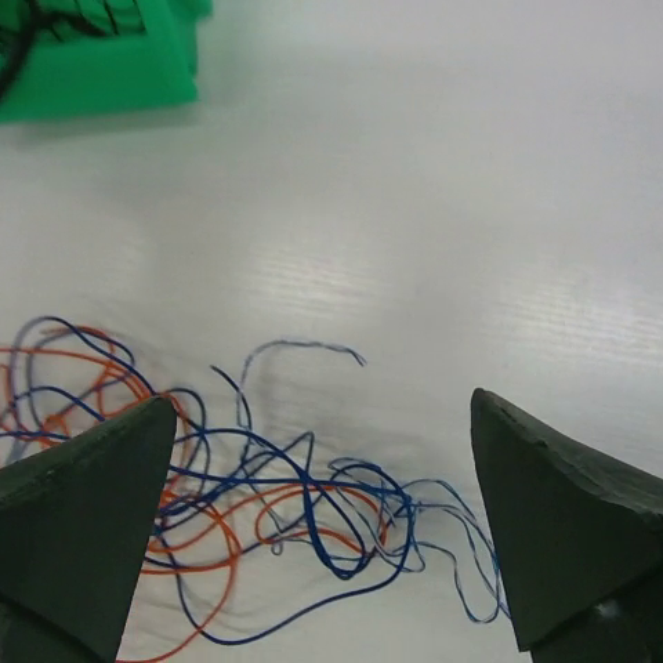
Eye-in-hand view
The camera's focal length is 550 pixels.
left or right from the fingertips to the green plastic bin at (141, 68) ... left
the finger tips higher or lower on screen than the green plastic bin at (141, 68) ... lower
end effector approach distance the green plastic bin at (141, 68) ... 0.153m
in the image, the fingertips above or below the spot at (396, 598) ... above
